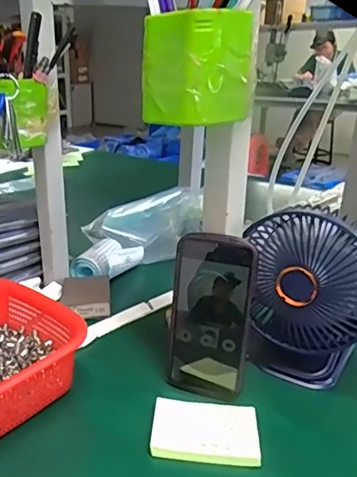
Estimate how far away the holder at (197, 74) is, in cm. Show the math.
Edge pixels: (197, 8), (197, 126)
Physical size ~ 9.5 cm
Size in the image = 126 - 8 = 118 px
Focal length ~ 490 px
Depth = focal length * physical size / size in the image = 490 * 9.5 / 118 = 39.4 cm
